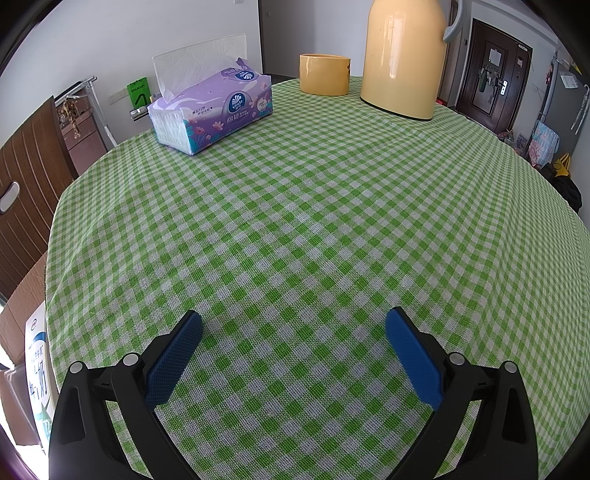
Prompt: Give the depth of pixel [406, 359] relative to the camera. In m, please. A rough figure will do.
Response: 0.08 m

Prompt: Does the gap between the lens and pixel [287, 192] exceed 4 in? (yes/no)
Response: yes

